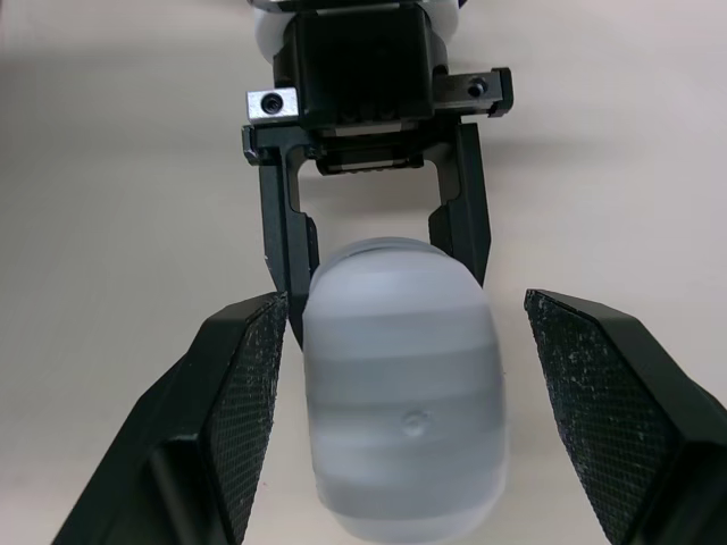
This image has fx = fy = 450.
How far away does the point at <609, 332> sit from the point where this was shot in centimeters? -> 7.3
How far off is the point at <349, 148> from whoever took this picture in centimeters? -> 15.1
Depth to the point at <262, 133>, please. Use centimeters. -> 13.1
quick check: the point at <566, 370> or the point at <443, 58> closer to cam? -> point at <566, 370>
